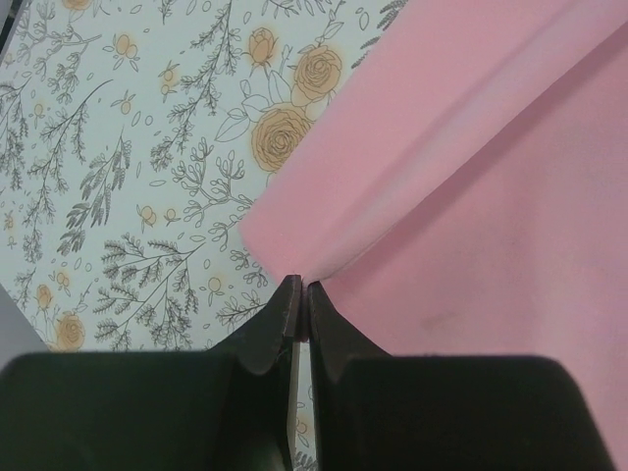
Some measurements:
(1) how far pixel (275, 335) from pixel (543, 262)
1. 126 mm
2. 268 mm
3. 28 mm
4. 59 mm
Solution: 1
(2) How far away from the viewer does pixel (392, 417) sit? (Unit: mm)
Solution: 30 mm.
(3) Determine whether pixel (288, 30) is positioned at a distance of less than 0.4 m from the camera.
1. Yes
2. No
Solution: 1
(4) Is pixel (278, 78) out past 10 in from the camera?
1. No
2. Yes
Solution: 1
